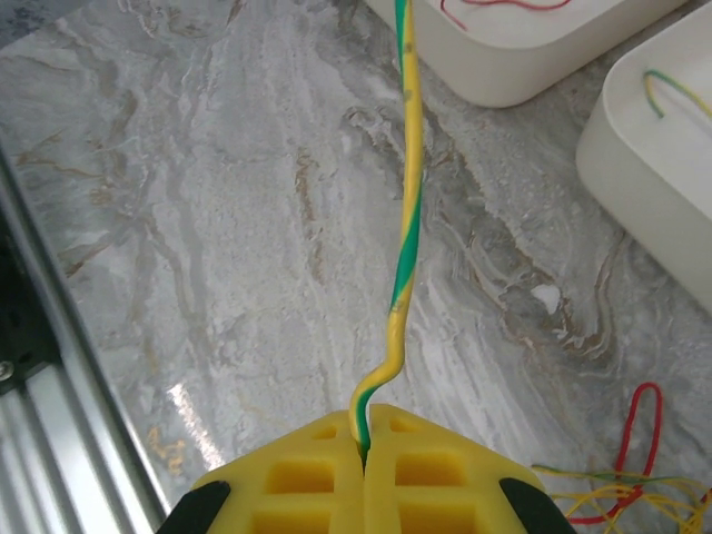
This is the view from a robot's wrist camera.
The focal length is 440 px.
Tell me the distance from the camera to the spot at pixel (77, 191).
About 37.6 centimetres
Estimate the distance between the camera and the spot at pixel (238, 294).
About 32.9 centimetres
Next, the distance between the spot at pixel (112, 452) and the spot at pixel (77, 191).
About 22.3 centimetres
